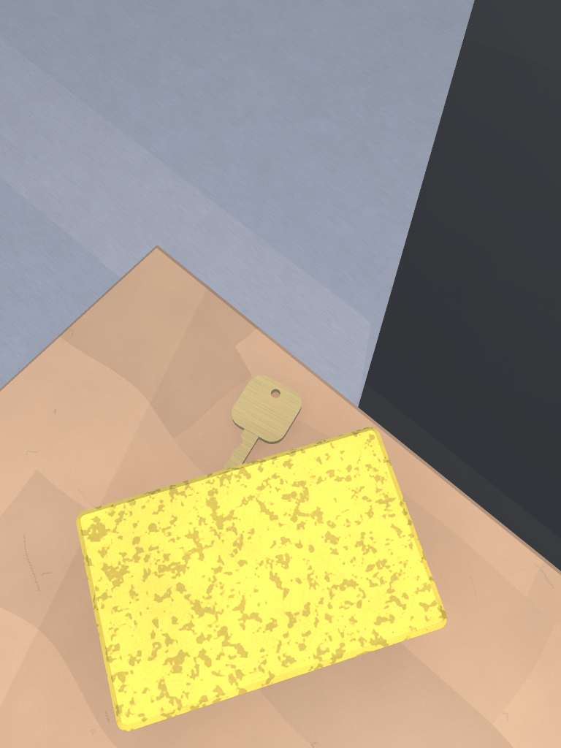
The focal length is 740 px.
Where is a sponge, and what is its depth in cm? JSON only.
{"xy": [254, 576], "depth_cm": 25.5}
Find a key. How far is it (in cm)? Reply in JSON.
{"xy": [263, 416], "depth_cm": 31.0}
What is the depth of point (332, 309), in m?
1.34
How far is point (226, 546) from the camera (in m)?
0.26
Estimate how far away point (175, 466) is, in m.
0.31
